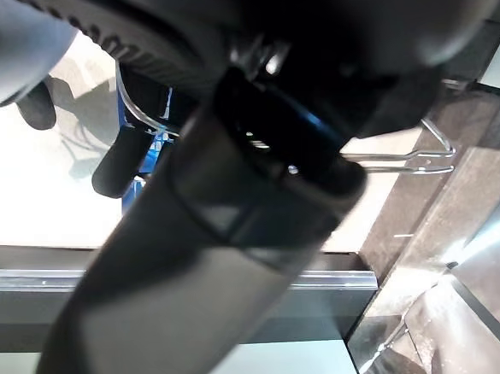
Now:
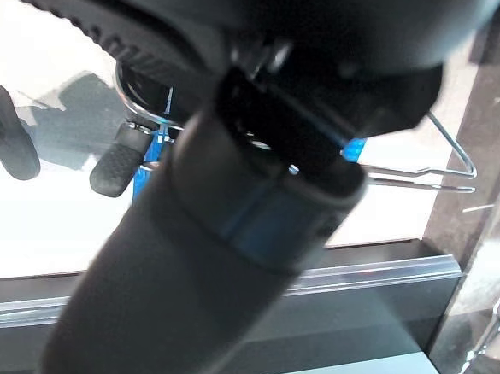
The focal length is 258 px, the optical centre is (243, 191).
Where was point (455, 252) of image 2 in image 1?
[377, 269]
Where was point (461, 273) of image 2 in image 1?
[377, 287]
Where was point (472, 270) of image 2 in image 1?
[385, 286]
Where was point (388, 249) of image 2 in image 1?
[330, 259]
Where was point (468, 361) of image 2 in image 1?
[379, 351]
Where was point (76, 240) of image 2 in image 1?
[70, 223]
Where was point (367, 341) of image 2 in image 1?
[299, 328]
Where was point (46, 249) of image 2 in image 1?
[42, 228]
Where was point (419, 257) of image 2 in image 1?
[349, 270]
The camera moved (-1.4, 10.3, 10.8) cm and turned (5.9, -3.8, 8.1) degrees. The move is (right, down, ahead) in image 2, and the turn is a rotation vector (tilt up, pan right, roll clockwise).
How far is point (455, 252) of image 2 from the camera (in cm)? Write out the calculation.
Same point in image 1: (377, 269)
Lens distortion: small
Corrected for the turn = (377, 269) rotated by (-5.9, 3.8, -8.1) degrees = (417, 280)
Disparity in x = 417 - 455 = -38 px
Pixels from centre = 417 - 243 = 174 px
Depth = (focal length × move right - pixels from centre × move ahead) / disparity = (258 × (-1.4) - 174 × 10.8) / (-38) = (-361.2 - 1879.2) / (-38) = -2240.4 / (-38) = 59.0 cm
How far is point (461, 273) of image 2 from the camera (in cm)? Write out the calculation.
Same point in image 1: (377, 287)
Lens distortion: small
Corrected for the turn = (377, 287) rotated by (-5.9, 3.8, -8.1) degrees = (421, 300)
Disparity in x = 421 - 461 = -40 px
Pixels from centre = 421 - 243 = 178 px
Depth = (focal length × move right - pixels from centre × move ahead) / disparity = (258 × (-1.4) - 178 × 10.8) / (-40) = (-361.2 - 1922.4) / (-40) = -2283.6 / (-40) = 57.1 cm
